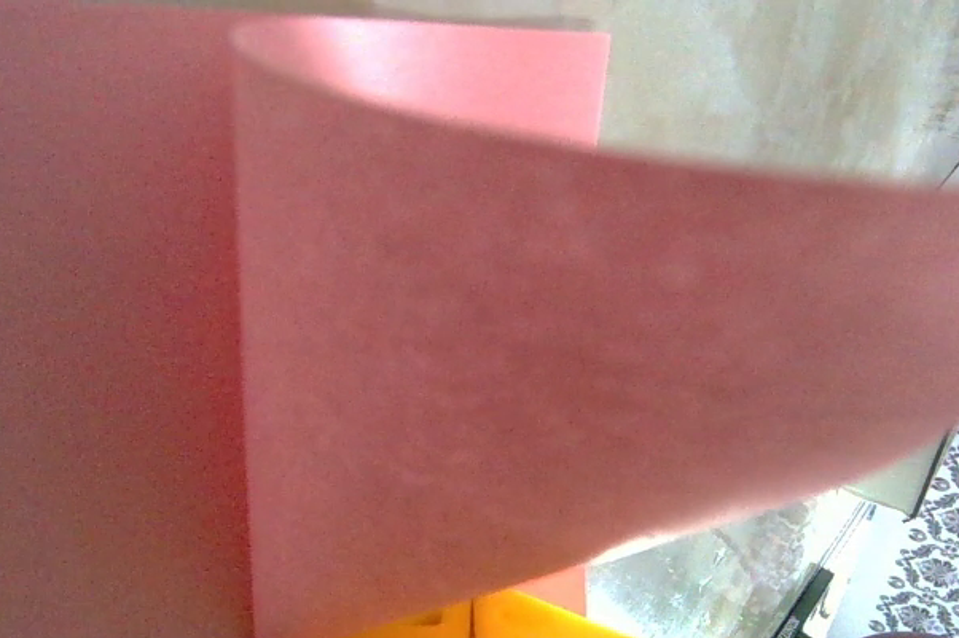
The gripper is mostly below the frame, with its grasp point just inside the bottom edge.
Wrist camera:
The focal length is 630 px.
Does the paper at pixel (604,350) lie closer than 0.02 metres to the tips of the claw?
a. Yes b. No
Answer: b.
